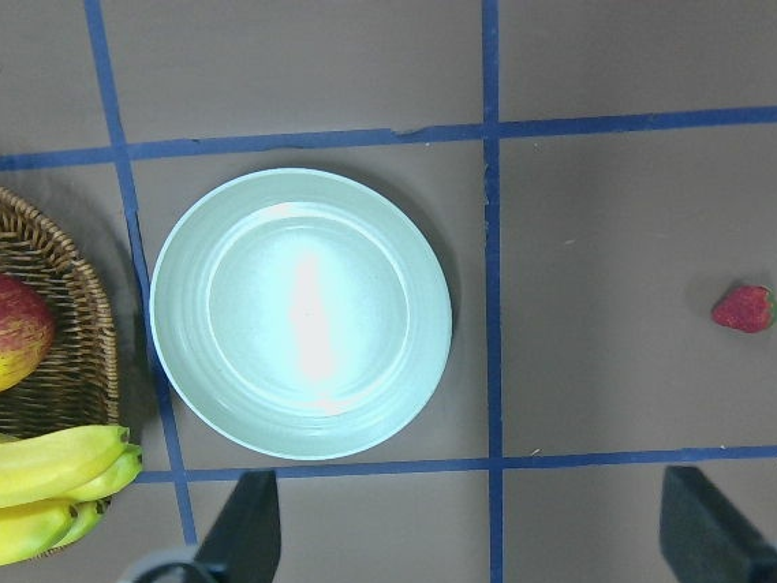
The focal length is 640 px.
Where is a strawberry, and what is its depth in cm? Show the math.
Pixel: (747, 307)
Endpoints: (744, 286), (744, 331)
Size in pixels = 331 − 286 = 45 px
True size ≈ 2.9 cm
Depth = focal length × true size ÷ size in pixels = 640 × 2.9 ÷ 45 = 41.2 cm
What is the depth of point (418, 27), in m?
0.384
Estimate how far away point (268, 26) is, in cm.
38.4
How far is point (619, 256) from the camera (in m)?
0.424
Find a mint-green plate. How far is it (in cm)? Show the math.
Pixel: (301, 307)
Endpoints: (150, 314), (449, 314)
Size in pixels = 449 − 150 = 299 px
True size ≈ 19.3 cm
Depth = focal length × true size ÷ size in pixels = 640 × 19.3 ÷ 299 = 41.3 cm
